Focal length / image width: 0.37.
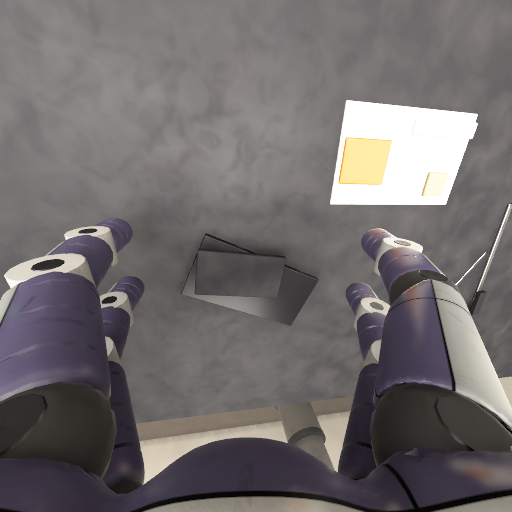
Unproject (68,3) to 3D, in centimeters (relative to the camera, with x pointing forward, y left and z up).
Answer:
(16.2, 14.7, 19.8)

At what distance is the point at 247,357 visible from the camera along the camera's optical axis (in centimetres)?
33.4

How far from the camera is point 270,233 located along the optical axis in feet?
0.864

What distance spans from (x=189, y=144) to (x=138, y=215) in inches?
3.70

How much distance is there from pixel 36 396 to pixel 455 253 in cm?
47.4

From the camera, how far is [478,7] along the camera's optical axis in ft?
0.705

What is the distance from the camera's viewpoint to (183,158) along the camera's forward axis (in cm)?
21.5

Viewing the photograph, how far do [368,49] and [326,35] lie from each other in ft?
0.157

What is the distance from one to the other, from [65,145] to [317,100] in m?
0.252

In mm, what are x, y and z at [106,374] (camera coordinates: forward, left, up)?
(63, 46, -36)

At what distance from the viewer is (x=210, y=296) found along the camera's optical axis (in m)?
0.270

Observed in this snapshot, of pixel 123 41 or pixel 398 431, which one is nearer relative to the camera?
pixel 398 431

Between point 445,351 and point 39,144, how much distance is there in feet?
1.030

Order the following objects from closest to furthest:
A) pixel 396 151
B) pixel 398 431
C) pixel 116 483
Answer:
1. pixel 398 431
2. pixel 116 483
3. pixel 396 151

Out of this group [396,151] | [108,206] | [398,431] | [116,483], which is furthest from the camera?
[396,151]

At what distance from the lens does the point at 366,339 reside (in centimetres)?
15.2

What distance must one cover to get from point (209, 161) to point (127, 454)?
8.96 inches

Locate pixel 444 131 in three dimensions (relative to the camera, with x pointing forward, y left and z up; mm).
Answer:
(250, -228, 151)

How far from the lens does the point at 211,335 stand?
1.000ft

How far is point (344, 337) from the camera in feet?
1.179

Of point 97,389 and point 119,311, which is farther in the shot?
point 119,311

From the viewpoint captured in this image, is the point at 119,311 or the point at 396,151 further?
the point at 396,151

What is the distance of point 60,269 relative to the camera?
94 mm
